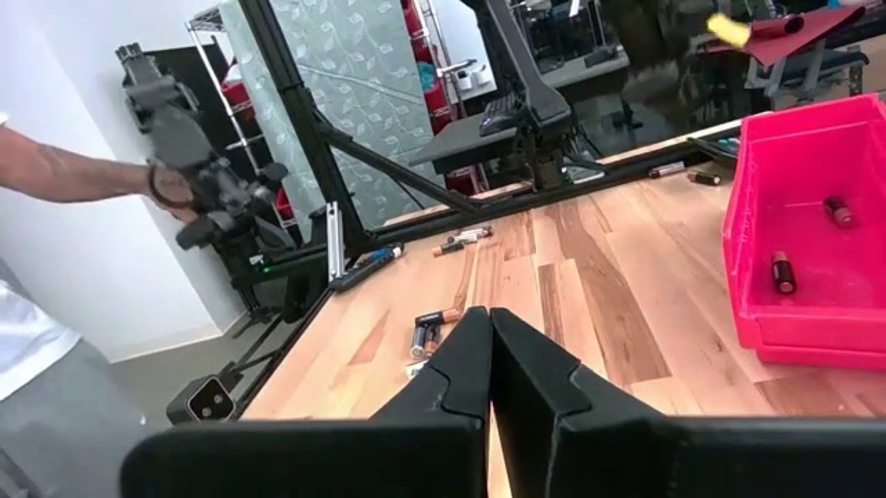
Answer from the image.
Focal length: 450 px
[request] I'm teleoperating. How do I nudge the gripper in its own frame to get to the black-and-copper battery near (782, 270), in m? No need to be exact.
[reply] right by 0.26, down by 0.09, forward by 0.24
